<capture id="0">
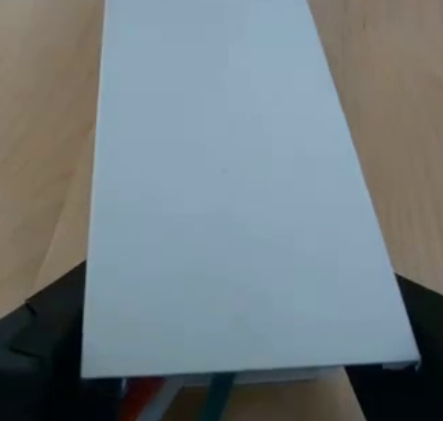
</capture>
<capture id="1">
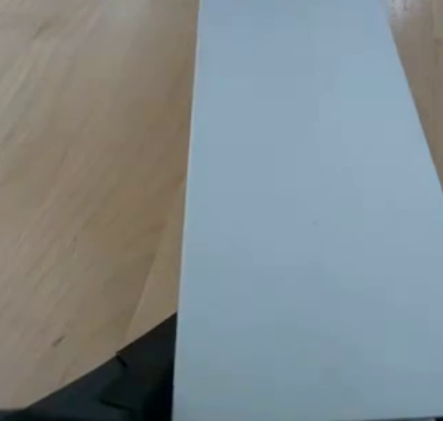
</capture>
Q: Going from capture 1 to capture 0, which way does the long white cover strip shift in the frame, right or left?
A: Left.
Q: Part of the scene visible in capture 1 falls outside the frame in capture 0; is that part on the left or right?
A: Left.
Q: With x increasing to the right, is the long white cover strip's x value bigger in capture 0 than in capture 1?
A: No.
